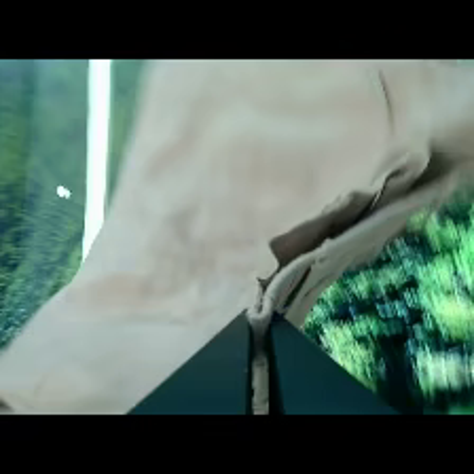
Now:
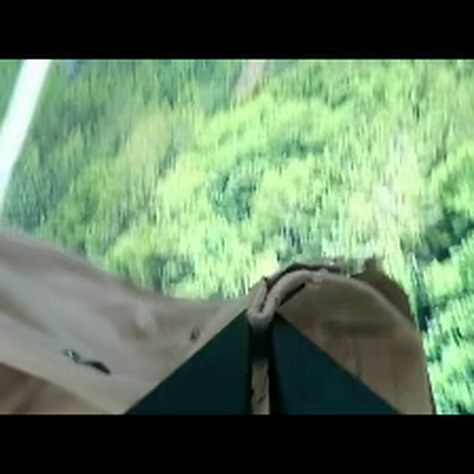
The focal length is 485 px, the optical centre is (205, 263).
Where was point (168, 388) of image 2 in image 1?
on the gripper
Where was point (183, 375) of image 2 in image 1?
on the gripper
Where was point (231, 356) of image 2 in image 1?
on the gripper
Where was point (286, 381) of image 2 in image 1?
on the gripper
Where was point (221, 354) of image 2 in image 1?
on the gripper
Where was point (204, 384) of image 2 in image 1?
on the gripper
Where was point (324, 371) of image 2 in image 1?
on the gripper
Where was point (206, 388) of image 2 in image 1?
on the gripper
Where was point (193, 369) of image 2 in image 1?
on the gripper
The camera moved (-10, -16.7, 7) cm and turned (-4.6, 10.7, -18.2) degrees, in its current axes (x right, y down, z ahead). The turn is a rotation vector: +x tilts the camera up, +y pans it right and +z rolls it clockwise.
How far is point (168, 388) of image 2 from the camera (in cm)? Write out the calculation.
In image 1: it moves with the camera, so can't triangulate
Depth ≈ 10.6 cm
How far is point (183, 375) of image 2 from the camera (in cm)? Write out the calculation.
In image 1: it moves with the camera, so can't triangulate
Depth ≈ 11.3 cm
